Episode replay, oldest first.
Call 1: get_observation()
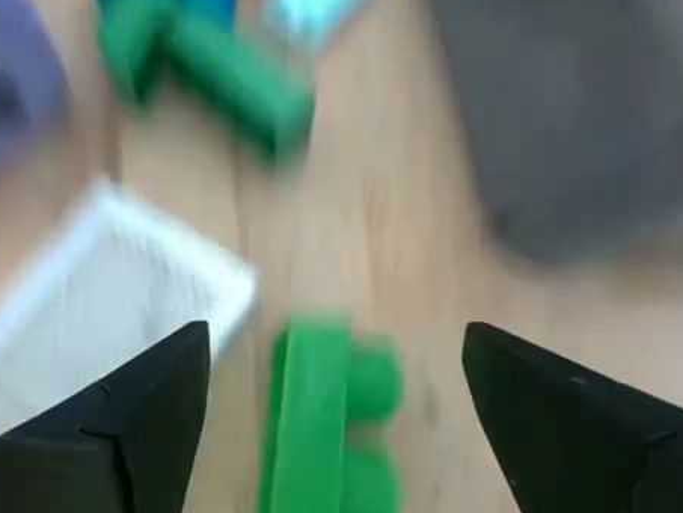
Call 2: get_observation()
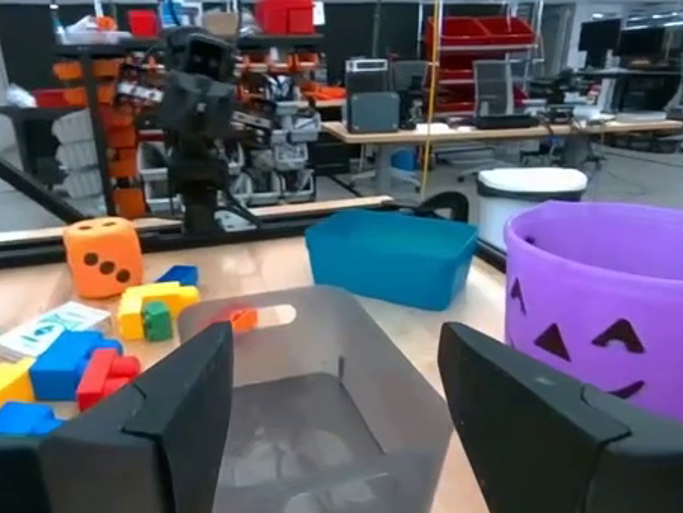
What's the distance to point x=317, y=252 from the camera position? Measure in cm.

58.2 cm.

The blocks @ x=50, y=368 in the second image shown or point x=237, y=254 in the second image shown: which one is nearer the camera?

The blocks @ x=50, y=368 in the second image shown.

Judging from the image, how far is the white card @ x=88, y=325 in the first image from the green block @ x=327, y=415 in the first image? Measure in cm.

7.7 cm.

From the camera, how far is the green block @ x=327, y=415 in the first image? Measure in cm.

13.2 cm.

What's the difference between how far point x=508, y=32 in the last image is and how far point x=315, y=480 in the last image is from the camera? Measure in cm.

449.9 cm.

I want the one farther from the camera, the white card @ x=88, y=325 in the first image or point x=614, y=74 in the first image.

Point x=614, y=74 in the first image.

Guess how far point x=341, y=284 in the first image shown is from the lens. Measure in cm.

17.8 cm.

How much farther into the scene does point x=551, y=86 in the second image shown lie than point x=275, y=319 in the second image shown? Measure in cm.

281.0 cm.

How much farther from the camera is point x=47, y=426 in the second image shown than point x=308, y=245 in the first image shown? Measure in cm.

13.1 cm.

